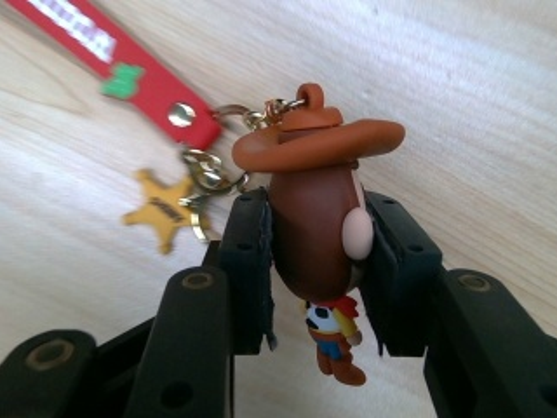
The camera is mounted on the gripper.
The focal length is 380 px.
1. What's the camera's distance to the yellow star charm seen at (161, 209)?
13.1 cm
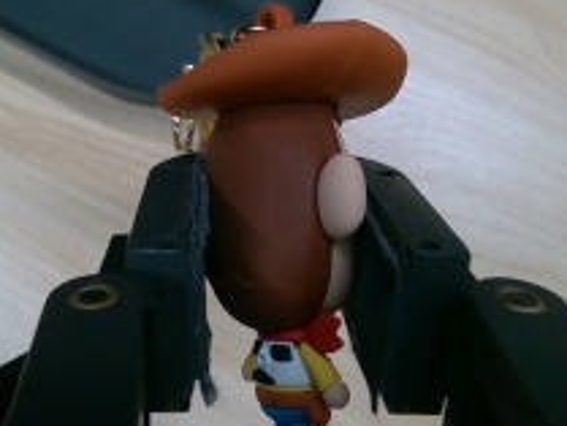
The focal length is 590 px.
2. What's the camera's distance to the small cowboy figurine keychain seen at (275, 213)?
9.1 cm
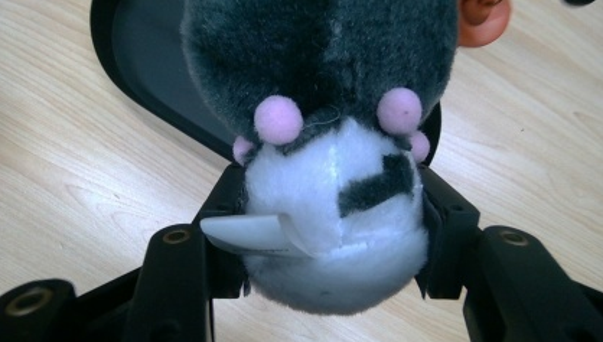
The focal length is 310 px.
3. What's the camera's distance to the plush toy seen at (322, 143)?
6.7 cm
